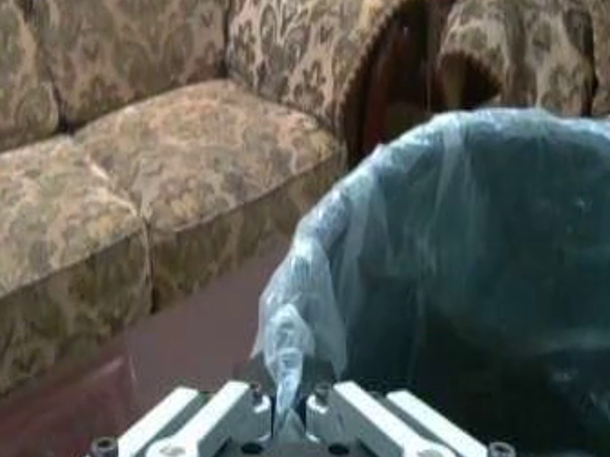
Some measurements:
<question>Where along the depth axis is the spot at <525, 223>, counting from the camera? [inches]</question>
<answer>That's 11.4 in.</answer>
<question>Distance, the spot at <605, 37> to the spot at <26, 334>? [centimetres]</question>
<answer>Roughly 131.7 cm.</answer>
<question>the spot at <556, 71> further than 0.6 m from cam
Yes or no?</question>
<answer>yes</answer>
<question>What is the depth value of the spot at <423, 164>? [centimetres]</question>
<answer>About 27.3 cm from the camera.</answer>
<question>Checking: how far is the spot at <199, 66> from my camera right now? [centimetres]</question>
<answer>Estimated at 182.1 cm.</answer>
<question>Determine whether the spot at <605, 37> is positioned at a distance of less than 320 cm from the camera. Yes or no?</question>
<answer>yes</answer>
